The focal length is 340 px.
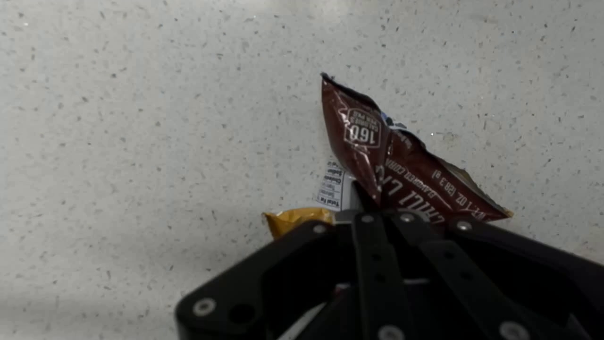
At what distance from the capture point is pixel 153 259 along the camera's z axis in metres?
0.205

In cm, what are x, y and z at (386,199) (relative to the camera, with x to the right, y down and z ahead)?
(3.7, 1.5, 15.8)

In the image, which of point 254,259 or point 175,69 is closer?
point 254,259

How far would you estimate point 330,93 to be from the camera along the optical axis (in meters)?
0.160

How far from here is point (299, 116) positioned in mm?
200

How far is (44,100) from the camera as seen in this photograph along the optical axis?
184mm

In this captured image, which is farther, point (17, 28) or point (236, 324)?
point (17, 28)

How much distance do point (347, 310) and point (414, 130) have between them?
0.150 meters

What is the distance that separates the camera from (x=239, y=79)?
0.193 metres

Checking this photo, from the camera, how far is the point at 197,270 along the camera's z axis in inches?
8.22

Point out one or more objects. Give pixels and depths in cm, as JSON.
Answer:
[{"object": "crumpled brown chili-flavored corn-snack packet", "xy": [423, 176], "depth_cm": 16.0}]

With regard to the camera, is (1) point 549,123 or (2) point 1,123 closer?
(2) point 1,123

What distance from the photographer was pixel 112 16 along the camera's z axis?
0.593ft

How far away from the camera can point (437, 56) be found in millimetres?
204

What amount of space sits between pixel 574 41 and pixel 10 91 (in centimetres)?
32.5

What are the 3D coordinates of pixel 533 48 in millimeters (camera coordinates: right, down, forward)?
(139, -72, 210)

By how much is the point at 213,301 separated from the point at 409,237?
0.209ft

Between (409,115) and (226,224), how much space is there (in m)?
0.128
